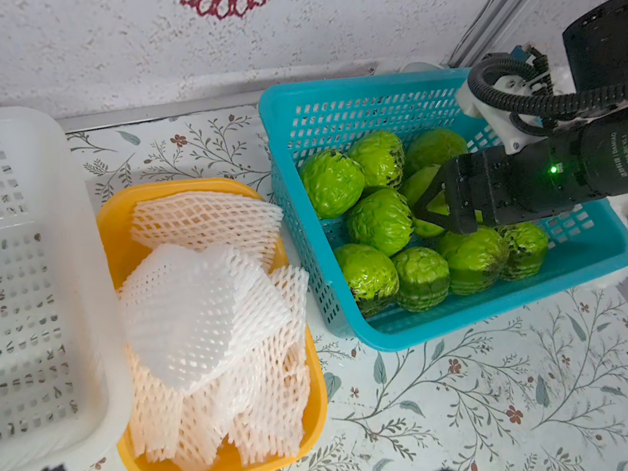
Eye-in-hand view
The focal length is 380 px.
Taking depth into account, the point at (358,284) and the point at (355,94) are 7.9 inches apart.
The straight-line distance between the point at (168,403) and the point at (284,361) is 3.7 inches.
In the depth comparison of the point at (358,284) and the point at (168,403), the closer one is the point at (168,403).
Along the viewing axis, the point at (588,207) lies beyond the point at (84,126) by 2.6 inches.
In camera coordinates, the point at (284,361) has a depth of 11.6 inches.
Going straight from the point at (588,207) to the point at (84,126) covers 22.7 inches.
